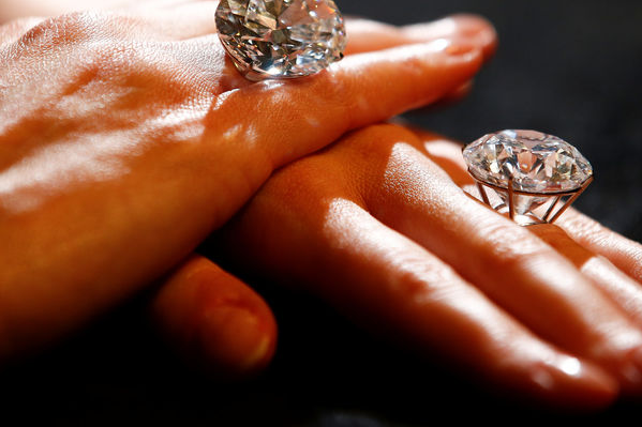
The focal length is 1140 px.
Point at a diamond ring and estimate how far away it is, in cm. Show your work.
Location: (527, 173)
Edges: (463, 157), (586, 186)
Span in the image = sqrt((586 - 463)^2 + (186 - 157)^2) = 126 px
Physical span: about 2.7 cm
Depth = focal length * physical span / span in the image = 1140 * 2.7 / 126 = 24.4 cm
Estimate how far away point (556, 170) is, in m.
0.239
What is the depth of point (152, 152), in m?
0.230
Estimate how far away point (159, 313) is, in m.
0.222
